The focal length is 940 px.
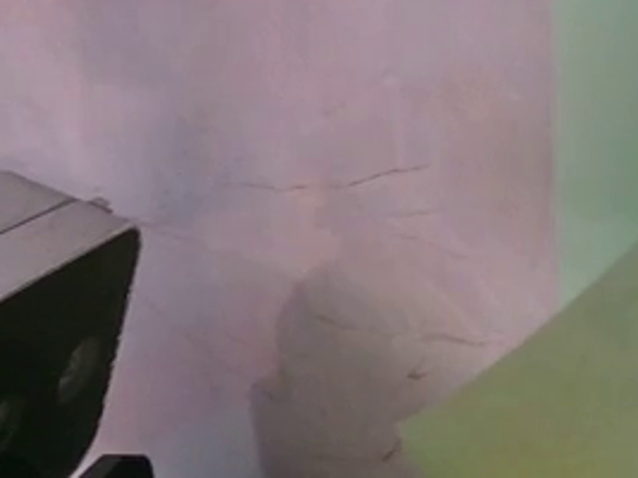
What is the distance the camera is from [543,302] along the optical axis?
12.7cm

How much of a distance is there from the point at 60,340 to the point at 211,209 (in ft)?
0.200

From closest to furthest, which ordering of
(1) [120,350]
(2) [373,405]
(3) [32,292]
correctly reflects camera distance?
(3) [32,292] → (2) [373,405] → (1) [120,350]

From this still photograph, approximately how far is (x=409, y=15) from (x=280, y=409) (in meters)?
0.082

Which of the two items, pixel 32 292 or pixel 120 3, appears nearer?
pixel 32 292

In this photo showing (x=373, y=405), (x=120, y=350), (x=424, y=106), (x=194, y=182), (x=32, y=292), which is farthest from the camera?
(x=120, y=350)

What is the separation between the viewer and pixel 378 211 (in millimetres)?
144

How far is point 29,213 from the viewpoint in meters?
0.122

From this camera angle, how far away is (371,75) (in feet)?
0.453

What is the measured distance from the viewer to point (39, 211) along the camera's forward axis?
12.4cm

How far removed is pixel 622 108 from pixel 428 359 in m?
0.052

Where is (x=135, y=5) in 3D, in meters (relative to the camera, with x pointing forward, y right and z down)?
(0.176, -0.035, -0.044)

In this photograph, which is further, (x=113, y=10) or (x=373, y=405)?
(x=113, y=10)

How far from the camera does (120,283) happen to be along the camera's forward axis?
5.22 inches

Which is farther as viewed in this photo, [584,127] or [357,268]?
[357,268]

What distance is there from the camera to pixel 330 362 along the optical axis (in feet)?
0.534

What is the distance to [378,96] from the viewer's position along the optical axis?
0.453ft

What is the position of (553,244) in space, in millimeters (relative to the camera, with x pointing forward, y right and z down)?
(123, 30, 1)

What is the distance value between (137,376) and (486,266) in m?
0.109

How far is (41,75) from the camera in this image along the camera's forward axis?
211mm

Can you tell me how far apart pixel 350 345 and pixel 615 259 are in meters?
0.054

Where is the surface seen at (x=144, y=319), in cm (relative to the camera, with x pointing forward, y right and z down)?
(20.6, -3.9, 1.8)

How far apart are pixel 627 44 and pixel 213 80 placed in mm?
79
